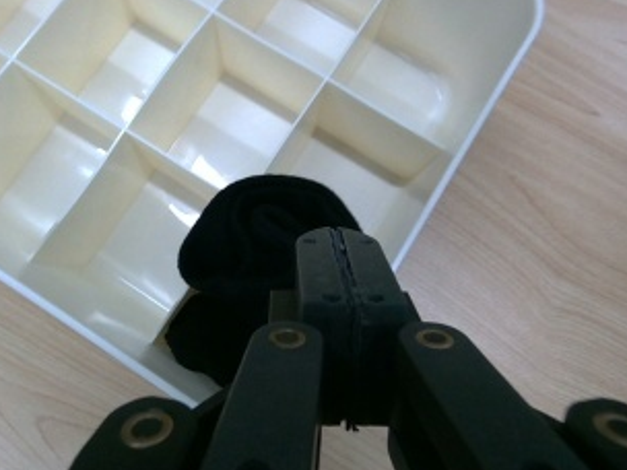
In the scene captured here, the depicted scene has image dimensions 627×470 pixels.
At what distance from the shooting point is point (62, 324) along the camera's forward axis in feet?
0.694

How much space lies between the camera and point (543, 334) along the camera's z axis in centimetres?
22.6

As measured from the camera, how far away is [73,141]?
0.740 feet

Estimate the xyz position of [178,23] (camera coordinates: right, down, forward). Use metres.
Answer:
(-0.067, -0.104, 0.218)

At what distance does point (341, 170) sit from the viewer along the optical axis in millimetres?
231

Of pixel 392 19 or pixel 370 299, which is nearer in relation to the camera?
pixel 370 299

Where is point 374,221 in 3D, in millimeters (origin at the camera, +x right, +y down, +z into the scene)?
(30, -7, 229)

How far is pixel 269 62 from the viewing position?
0.662 ft

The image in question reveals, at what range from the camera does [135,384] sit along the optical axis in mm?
209

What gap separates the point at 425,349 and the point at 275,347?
0.023 metres

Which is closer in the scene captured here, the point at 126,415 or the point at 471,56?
the point at 126,415

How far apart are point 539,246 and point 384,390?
0.184 m

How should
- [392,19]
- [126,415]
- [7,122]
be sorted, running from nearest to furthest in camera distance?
[126,415] < [7,122] < [392,19]

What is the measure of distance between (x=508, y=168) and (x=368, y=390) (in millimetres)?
194

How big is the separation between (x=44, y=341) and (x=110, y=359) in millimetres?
33

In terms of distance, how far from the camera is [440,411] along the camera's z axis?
5.8 cm

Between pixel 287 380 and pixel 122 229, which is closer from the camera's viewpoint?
pixel 287 380

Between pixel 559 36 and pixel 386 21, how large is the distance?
104mm

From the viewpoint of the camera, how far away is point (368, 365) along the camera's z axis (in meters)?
0.081

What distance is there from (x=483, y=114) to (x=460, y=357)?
0.115 m

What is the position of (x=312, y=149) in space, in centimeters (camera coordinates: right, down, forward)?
(-0.1, -4.4, 23.1)

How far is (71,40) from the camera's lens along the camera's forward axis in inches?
8.04

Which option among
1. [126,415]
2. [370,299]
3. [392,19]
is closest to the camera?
[126,415]
